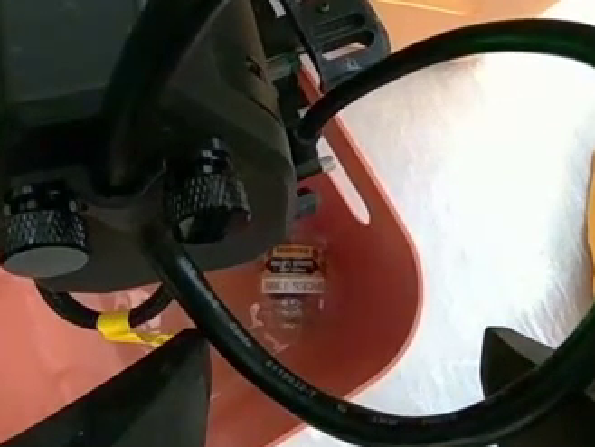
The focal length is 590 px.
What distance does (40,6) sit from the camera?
91 millimetres

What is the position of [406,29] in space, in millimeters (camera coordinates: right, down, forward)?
(65, -116, 359)

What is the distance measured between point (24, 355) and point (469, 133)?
0.32 m

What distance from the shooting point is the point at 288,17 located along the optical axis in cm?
23.7

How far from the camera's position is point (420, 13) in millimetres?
337

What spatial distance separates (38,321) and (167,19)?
12.98 inches

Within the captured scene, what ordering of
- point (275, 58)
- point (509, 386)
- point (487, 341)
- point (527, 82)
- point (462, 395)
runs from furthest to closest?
point (527, 82)
point (462, 395)
point (275, 58)
point (487, 341)
point (509, 386)

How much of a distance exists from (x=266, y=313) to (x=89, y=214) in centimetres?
26.4

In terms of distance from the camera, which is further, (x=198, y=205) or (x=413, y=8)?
(x=413, y=8)

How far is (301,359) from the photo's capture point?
351mm

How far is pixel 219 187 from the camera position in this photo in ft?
0.34

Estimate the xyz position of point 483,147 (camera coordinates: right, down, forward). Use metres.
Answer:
(0.129, -0.052, 0.408)

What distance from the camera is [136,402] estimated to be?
0.07 m

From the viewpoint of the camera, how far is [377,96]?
1.343 feet

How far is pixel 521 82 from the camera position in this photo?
0.42m

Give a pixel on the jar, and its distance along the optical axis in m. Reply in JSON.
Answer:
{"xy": [295, 277], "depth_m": 0.358}

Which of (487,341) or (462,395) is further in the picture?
(462,395)

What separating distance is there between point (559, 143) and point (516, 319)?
0.420ft
